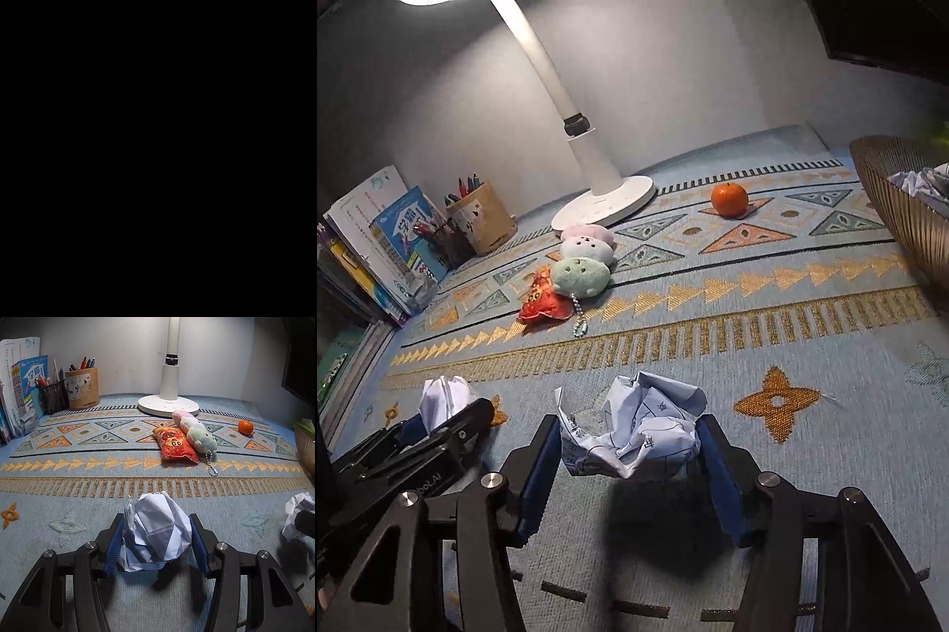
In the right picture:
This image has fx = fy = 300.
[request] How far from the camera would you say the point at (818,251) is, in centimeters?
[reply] 20.3
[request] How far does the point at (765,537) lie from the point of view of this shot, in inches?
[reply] 2.0
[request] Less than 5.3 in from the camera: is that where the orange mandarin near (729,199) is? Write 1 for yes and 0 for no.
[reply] 0
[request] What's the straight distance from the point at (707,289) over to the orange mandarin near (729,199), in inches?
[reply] 4.5
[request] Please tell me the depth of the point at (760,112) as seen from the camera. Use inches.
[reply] 14.2
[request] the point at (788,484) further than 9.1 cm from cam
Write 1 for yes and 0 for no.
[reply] 0
